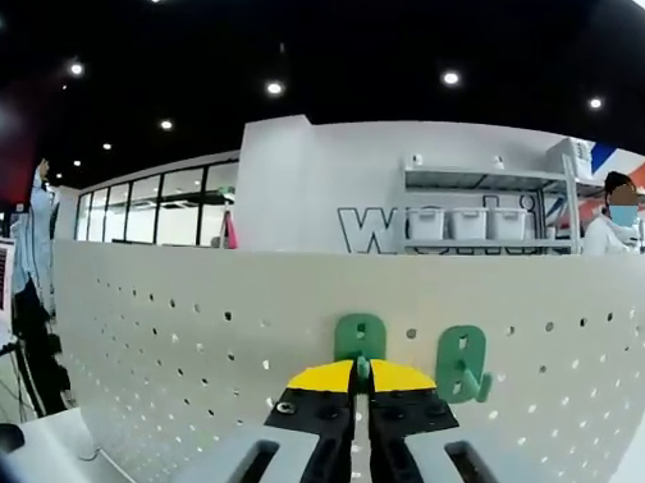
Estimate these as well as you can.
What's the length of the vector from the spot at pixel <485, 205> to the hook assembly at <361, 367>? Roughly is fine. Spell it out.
two hundred sixty-nine centimetres
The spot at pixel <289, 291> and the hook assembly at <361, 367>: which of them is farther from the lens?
the spot at pixel <289, 291>
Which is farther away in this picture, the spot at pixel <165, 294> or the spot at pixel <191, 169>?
the spot at pixel <191, 169>
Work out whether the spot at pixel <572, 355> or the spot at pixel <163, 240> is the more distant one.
the spot at pixel <163, 240>
